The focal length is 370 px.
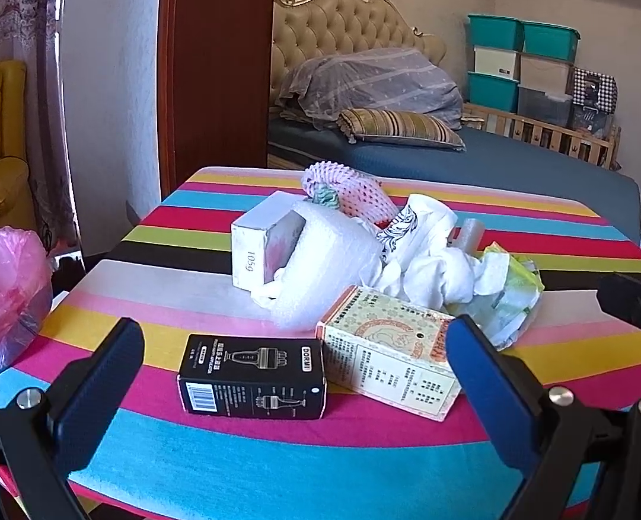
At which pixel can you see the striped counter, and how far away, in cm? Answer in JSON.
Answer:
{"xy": [297, 469], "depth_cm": 18.8}

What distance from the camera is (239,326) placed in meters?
0.292

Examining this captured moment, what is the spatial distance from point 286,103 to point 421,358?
6.434 ft

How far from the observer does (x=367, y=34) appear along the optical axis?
87.19 inches

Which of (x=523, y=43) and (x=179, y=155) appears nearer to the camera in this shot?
(x=179, y=155)

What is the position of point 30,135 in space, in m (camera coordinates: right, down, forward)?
(-1.297, -0.520, 1.188)

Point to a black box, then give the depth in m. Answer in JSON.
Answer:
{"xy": [254, 377], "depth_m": 0.199}

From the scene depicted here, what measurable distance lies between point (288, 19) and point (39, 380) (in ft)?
7.330

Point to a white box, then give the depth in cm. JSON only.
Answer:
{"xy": [264, 244], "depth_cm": 30.1}

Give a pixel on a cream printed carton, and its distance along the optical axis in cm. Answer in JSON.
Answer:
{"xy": [389, 362], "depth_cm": 21.5}

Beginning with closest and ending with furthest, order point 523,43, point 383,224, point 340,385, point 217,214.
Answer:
point 340,385, point 383,224, point 217,214, point 523,43

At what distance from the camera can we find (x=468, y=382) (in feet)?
0.327

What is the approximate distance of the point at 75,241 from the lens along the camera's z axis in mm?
1531

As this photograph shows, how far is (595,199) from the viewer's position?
1.138 meters

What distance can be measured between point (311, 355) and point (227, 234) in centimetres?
25.0

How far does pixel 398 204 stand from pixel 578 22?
161.00 inches

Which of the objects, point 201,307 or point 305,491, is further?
point 201,307

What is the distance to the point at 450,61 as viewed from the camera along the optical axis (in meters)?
3.043

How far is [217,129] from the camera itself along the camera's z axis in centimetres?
78.6

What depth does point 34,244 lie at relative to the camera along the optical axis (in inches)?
11.39

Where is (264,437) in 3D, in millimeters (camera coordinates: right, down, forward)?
(-32, 110, 205)
